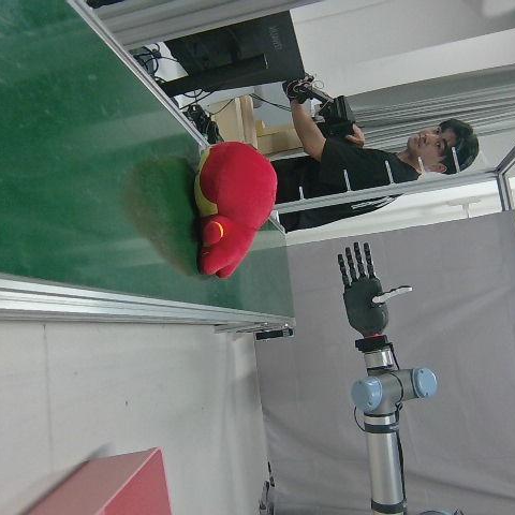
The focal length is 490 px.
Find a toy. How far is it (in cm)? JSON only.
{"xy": [235, 187], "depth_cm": 67.6}
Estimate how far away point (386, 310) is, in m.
1.37
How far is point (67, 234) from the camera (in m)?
0.37
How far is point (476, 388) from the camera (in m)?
1.58
